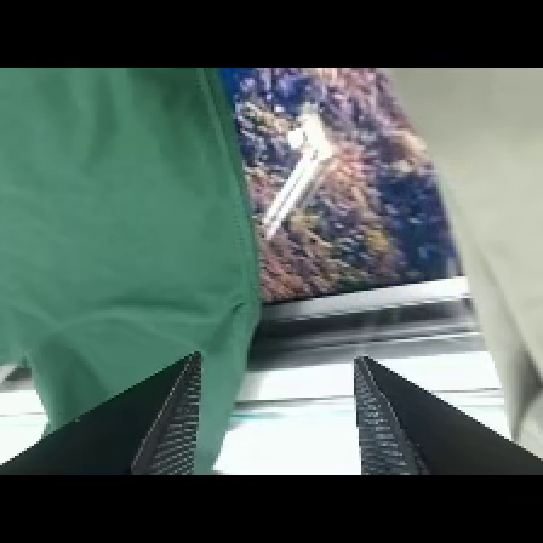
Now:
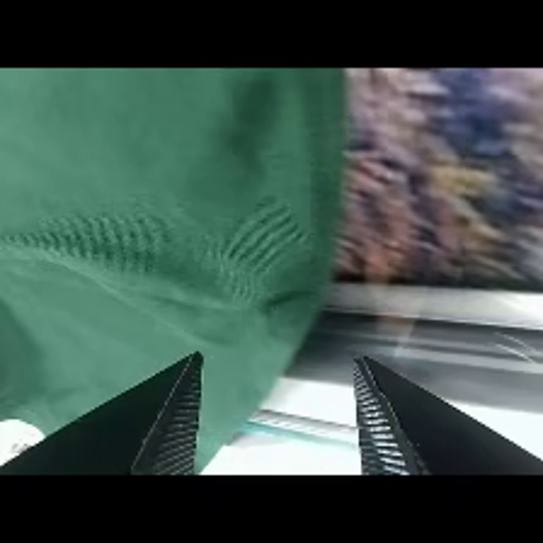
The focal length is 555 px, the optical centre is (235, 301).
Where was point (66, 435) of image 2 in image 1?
on the gripper
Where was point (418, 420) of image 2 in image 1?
on the gripper
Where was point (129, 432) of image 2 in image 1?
on the gripper
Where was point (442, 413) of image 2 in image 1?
on the gripper
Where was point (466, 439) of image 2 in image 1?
on the gripper
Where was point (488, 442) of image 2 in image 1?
on the gripper
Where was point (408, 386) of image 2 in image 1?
on the gripper
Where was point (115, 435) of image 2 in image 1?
on the gripper
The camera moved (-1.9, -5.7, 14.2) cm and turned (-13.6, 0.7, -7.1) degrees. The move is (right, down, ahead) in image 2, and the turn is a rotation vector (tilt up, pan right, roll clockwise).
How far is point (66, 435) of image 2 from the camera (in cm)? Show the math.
Match in image 1: it moves with the camera, so can't triangulate
Depth: about 12.0 cm
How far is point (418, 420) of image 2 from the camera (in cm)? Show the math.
Match in image 1: it moves with the camera, so can't triangulate
Depth: about 13.0 cm
